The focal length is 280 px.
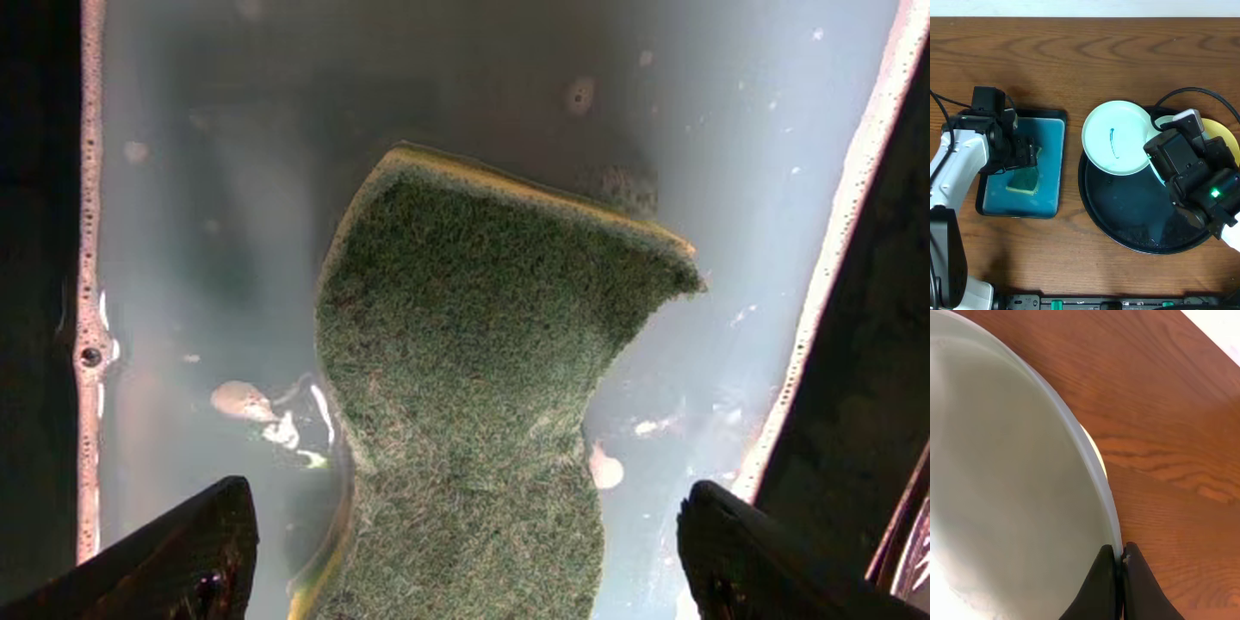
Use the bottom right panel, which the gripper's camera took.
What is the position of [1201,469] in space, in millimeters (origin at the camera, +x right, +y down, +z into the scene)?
(209, 9, 482)

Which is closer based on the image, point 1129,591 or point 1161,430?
point 1129,591

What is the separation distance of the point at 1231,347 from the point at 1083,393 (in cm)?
44.4

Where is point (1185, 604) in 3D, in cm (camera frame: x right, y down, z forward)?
(14.9, 20.8, 40.1)

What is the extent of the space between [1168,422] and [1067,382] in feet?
0.633

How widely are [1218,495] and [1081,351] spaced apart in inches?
13.77

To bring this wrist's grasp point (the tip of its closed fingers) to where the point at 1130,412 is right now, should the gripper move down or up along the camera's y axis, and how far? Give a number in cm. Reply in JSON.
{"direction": "up", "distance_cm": 11.0}

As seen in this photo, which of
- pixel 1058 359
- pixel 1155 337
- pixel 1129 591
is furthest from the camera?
pixel 1155 337

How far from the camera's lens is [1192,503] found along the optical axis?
1.478 ft

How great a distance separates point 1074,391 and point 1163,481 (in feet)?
0.618

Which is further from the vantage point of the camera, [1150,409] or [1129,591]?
[1150,409]

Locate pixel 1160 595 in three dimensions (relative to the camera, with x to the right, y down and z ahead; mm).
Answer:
(17, 29, 60)

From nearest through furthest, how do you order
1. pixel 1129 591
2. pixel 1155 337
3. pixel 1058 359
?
1. pixel 1129 591
2. pixel 1058 359
3. pixel 1155 337

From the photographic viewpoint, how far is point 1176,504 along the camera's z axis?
42.7cm

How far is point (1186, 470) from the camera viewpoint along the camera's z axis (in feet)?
1.497

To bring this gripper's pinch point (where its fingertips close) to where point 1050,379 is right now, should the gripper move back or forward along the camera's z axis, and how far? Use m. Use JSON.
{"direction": "forward", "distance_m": 0.243}

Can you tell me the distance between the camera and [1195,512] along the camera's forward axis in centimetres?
45.1

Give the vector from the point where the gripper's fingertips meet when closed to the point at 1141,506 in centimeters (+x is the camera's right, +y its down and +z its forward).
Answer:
(7.0, 2.4, 29.0)

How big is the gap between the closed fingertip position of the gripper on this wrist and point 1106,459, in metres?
0.275

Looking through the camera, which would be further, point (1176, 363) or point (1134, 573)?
point (1176, 363)

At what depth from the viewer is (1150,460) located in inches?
16.20

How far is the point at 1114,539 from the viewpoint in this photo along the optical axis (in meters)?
0.086

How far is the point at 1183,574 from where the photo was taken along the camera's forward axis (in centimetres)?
41.0

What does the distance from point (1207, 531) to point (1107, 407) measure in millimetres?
273

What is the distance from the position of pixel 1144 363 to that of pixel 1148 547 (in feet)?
0.935

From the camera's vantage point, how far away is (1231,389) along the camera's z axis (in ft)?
1.975

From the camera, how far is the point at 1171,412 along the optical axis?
1.507 feet
